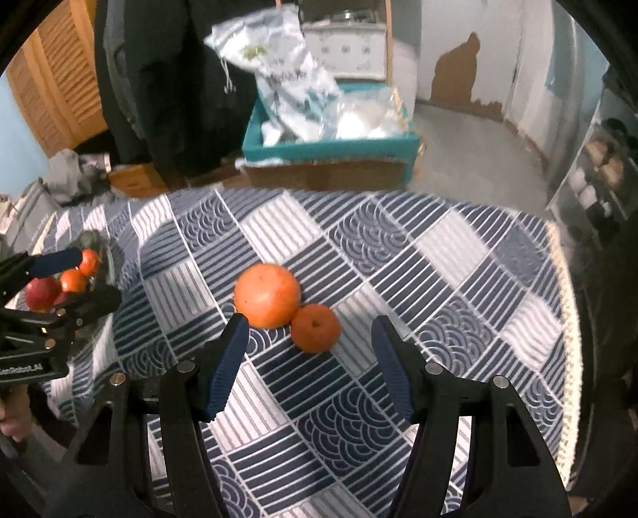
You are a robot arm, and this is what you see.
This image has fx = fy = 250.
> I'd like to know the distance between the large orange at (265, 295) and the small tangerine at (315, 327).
approximately 5.0 cm
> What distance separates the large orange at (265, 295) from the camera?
approximately 20.5 cm
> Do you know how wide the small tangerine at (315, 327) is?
approximately 4.3 cm
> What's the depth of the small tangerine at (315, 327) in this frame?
approximately 20.0 cm
